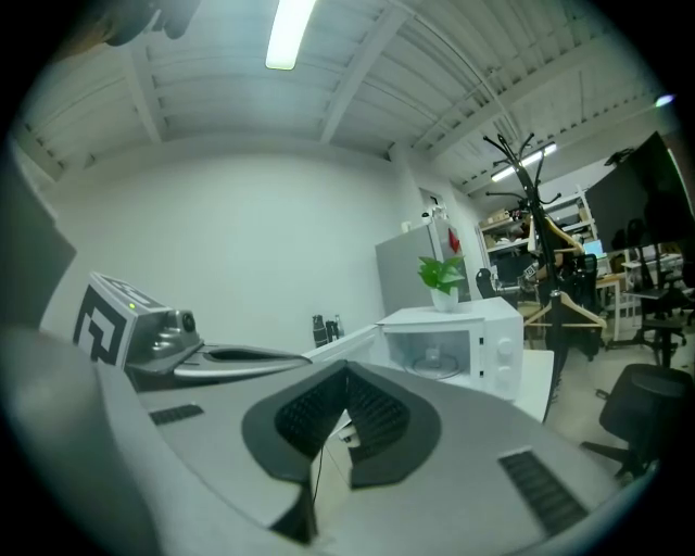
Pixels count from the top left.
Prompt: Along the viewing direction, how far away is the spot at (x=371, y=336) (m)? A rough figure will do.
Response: 0.5m

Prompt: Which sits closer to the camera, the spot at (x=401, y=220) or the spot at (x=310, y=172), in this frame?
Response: the spot at (x=310, y=172)

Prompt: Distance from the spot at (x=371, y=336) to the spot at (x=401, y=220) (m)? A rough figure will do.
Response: 1.5m

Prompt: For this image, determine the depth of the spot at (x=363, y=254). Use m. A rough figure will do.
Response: 1.4m

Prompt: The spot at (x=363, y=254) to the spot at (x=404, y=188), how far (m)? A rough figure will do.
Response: 1.0m

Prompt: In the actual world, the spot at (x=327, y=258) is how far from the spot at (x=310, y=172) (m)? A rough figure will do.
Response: 0.8m

